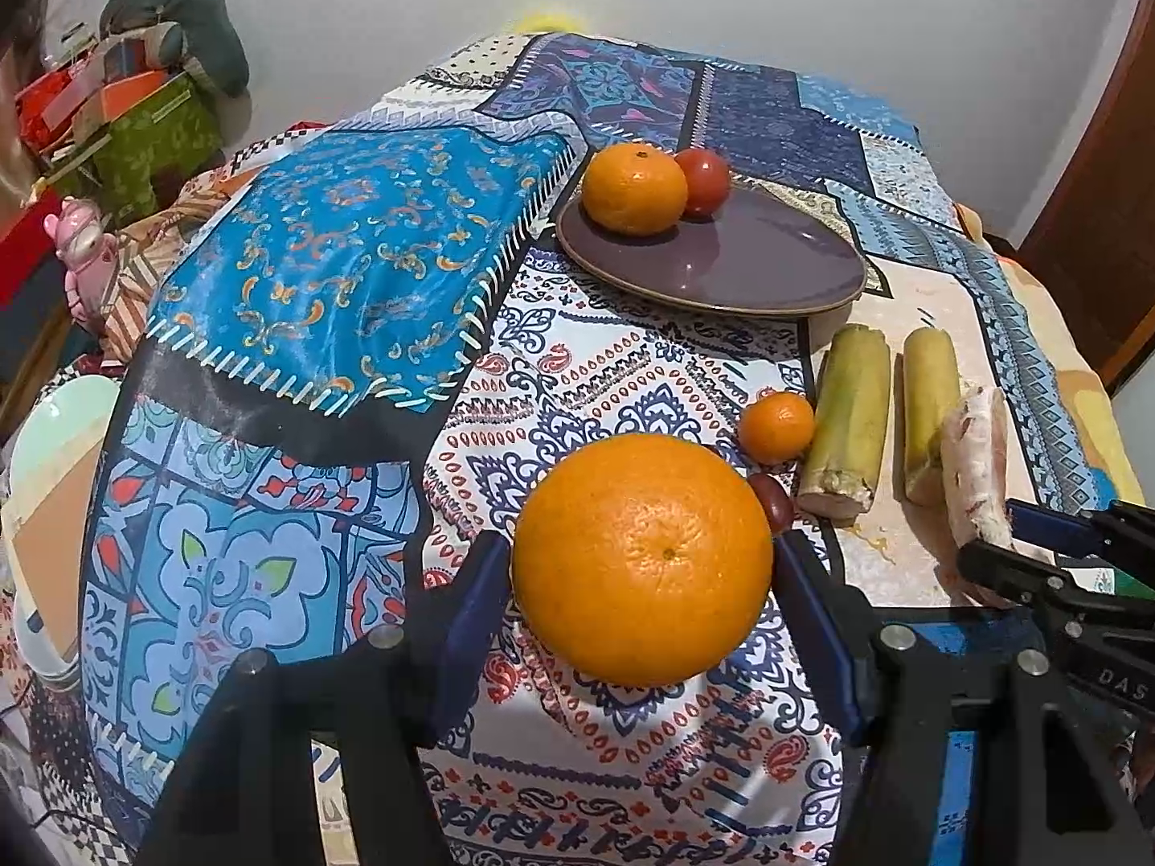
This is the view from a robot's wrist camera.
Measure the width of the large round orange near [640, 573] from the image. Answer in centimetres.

5.8

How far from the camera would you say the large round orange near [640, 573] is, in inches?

3.8

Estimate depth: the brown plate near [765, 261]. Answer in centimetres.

30.6

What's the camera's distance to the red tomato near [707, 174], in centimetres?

31.5

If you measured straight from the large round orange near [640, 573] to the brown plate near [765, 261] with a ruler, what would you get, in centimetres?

26.0

